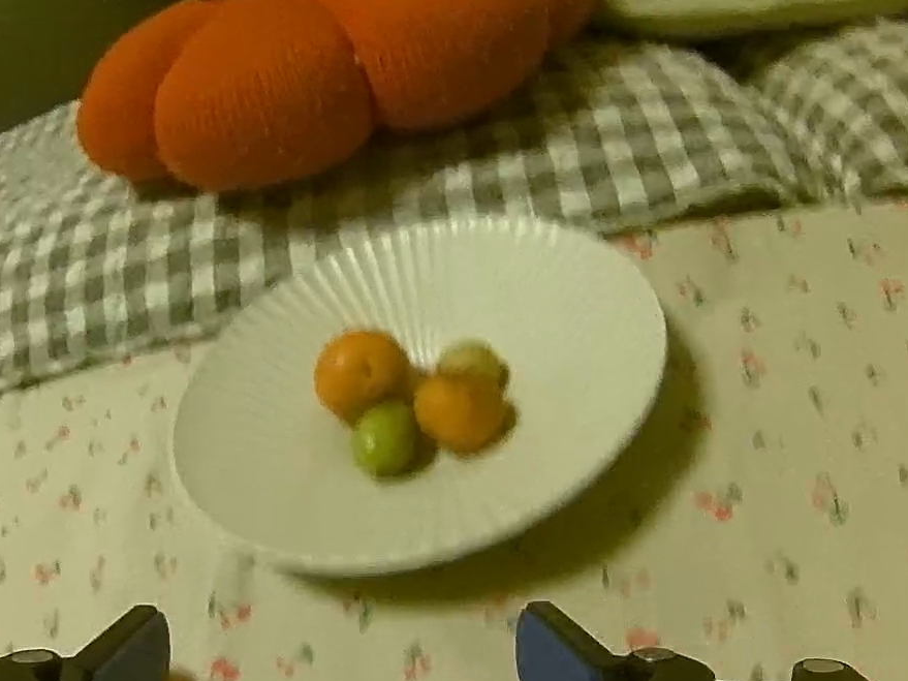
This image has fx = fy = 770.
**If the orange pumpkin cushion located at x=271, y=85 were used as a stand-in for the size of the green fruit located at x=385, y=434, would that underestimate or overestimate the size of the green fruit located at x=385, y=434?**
Overestimate.

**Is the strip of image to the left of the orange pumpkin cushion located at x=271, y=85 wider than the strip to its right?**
No.

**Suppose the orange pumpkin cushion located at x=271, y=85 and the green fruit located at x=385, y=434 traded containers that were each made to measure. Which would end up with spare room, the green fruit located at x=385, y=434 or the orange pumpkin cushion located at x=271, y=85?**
The green fruit.

